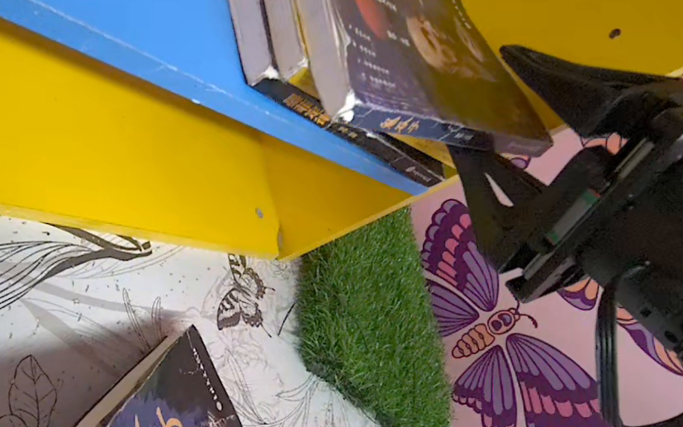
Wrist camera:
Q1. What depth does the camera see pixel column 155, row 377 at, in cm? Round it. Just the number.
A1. 28

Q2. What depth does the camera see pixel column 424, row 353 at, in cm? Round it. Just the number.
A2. 65

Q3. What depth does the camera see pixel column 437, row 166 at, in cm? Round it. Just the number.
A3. 44

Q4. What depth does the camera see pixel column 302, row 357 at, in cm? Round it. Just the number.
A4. 49

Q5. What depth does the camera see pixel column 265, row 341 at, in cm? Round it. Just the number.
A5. 46

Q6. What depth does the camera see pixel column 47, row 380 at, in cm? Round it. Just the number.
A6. 27

